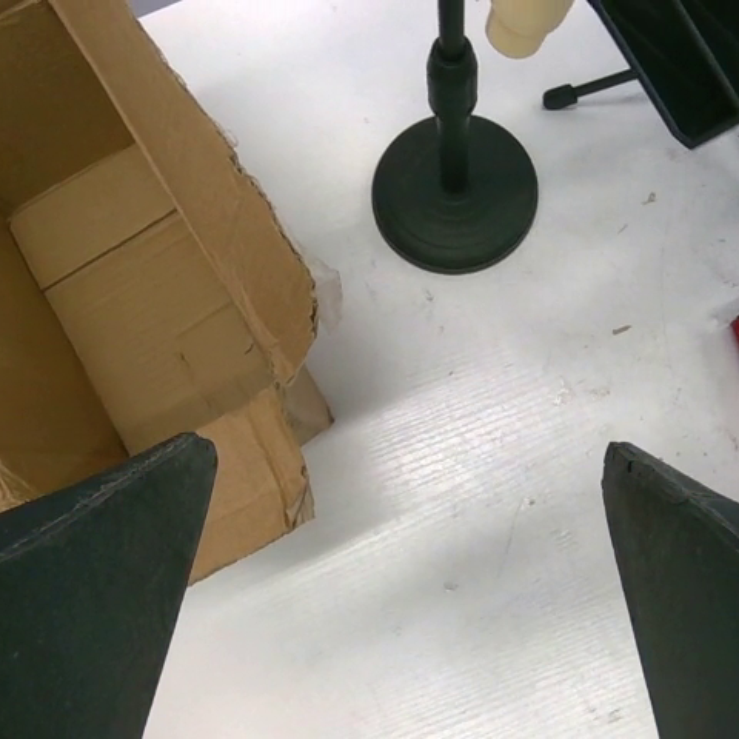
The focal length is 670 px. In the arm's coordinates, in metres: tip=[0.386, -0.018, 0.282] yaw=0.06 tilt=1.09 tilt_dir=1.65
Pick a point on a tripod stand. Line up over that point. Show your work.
Tripod stand: at (559, 99)
Going straight down, the gripper lands at: (441, 491)
Offset right in the image ~ 0.079 m
Offset up in the image ~ 0.260 m
Image right, in the arm's axes = (cos(yaw), sin(yaw)) = (cos(0.06), sin(0.06)) = (0.998, 0.060)
Image up, in the arm's axes = (-sin(yaw), cos(yaw)) = (-0.060, 0.998)
Move = offset right * image right + offset up * image up = 0.079 * (0.998, 0.060) + 0.260 * (-0.060, 0.998) = (0.063, 0.264) m
New position = tip + move = (0.386, -0.018) + (0.063, 0.264) = (0.449, 0.246) m
Distance to move = sqrt(0.063**2 + 0.264**2) = 0.271 m
Lined up already (within 0.02 m)? 0.271 >= 0.02, so no
